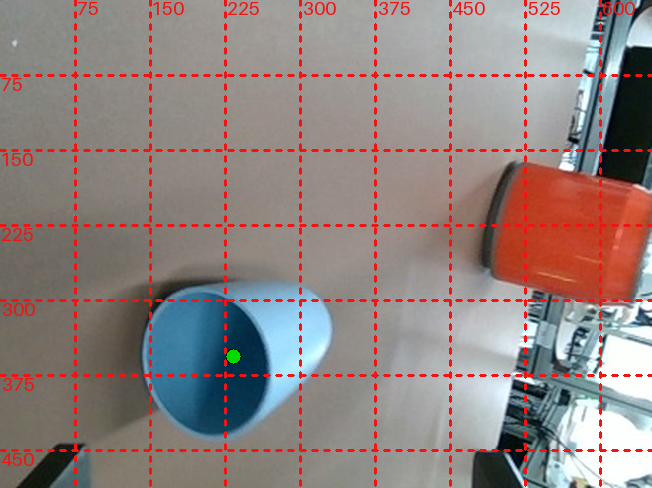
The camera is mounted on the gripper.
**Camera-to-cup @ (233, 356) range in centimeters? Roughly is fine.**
38 cm.

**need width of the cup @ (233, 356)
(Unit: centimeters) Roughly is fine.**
10 cm.

